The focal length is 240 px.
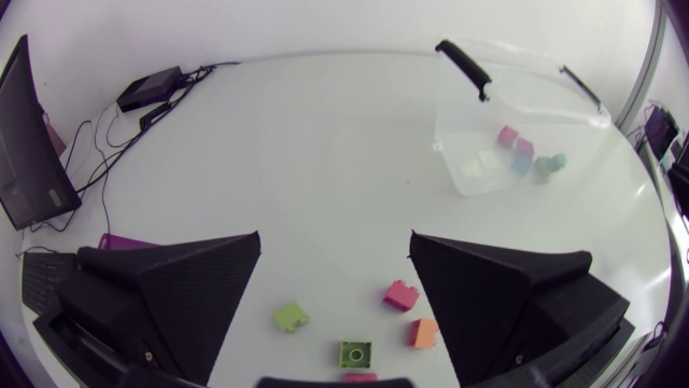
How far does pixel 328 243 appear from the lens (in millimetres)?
296

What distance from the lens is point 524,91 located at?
338 mm

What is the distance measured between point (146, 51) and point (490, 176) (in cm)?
100.7

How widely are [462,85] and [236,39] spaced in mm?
605

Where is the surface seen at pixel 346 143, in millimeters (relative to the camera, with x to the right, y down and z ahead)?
(19, -53, 401)

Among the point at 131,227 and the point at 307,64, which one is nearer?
the point at 131,227

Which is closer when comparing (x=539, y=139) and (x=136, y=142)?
(x=539, y=139)

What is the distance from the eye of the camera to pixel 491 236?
0.281 metres

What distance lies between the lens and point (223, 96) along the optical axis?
530 mm

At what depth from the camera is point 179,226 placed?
1.038 feet

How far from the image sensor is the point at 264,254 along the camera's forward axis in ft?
0.949

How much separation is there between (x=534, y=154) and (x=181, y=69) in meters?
0.937

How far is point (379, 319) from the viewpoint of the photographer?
9.22 inches

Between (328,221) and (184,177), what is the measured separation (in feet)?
0.899

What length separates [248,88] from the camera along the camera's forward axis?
0.539m

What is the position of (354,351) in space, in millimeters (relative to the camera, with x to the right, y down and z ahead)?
(21, 179, 201)

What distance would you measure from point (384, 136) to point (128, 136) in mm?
655

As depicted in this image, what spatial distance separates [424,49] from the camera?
23.84 inches

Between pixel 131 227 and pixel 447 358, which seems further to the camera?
pixel 131 227

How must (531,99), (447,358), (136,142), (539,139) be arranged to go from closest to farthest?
(447,358) < (539,139) < (531,99) < (136,142)

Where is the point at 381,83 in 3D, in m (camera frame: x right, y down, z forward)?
(0.106, -0.207, 0.515)

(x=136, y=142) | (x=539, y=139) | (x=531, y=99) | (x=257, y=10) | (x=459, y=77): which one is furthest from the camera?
(x=257, y=10)

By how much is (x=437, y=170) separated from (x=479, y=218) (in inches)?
3.93
